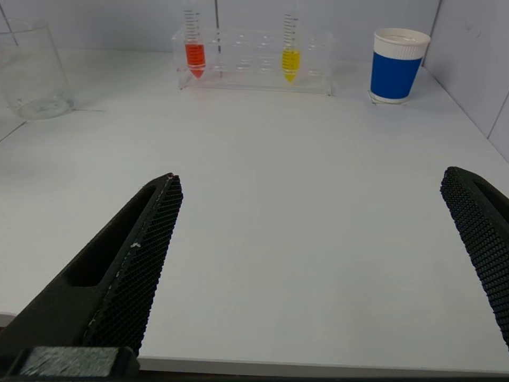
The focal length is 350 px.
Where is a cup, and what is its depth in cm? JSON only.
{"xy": [401, 44], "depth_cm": 45.4}
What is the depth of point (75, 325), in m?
0.063
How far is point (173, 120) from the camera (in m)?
0.451
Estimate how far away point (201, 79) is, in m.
0.538
